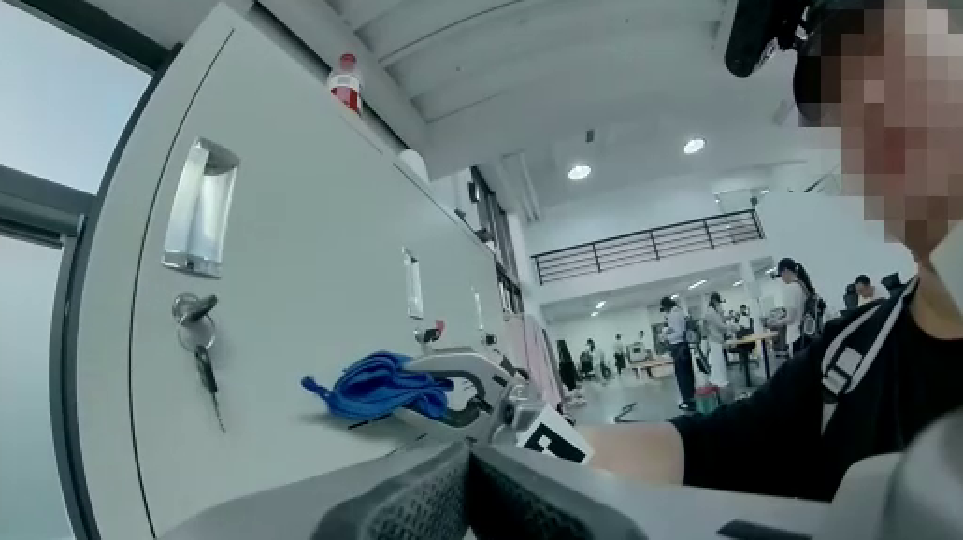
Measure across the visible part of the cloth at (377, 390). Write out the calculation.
Physical size ≈ 6.0 cm
Edge pixels: (376, 354), (379, 419)
Size in the image = √((379 − 376)² + (419 − 354)²) = 65 px
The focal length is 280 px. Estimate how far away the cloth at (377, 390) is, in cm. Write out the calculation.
Depth = focal length × physical size ÷ size in the image = 280 × 6.0 ÷ 65 = 25.8 cm
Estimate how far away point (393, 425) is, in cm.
30.7
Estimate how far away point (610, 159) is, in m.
4.718
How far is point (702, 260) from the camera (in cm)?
515.8
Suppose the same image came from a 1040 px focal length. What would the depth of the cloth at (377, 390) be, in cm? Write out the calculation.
Depth = focal length × physical size ÷ size in the image = 1040 × 6.0 ÷ 65 = 96.0 cm
